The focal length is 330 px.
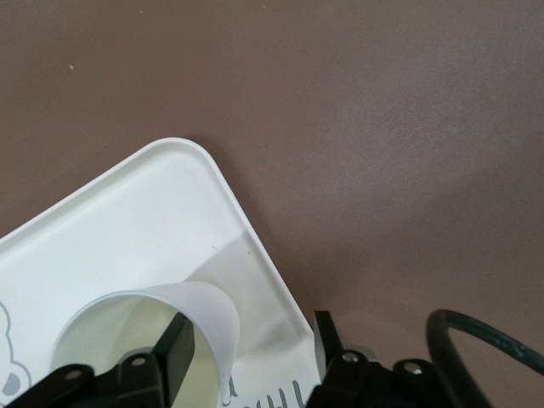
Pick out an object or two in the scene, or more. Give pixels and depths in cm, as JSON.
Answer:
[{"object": "cream bear-printed tray", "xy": [127, 229], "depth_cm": 22.5}]

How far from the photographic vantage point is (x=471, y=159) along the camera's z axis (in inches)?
8.06

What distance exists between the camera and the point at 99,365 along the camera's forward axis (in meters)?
0.16

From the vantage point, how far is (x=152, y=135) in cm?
22.8

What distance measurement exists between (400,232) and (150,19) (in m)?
0.23

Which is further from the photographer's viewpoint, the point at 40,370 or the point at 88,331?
the point at 40,370

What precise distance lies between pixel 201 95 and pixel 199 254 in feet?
0.36

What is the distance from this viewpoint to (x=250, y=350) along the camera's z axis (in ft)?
0.70

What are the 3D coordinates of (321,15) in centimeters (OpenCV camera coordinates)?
(3.2, -12.7, 21.9)

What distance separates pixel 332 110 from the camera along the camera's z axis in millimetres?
216

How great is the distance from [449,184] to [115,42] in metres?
0.25

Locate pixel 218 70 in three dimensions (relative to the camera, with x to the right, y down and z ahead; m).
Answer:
(-0.038, -0.092, 0.225)

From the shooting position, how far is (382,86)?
8.38 inches

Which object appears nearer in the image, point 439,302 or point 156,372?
point 156,372

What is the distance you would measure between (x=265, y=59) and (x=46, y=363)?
26.0 cm

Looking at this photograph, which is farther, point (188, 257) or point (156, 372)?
point (188, 257)

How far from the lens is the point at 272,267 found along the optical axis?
0.21 meters

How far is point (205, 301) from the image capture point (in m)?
0.17
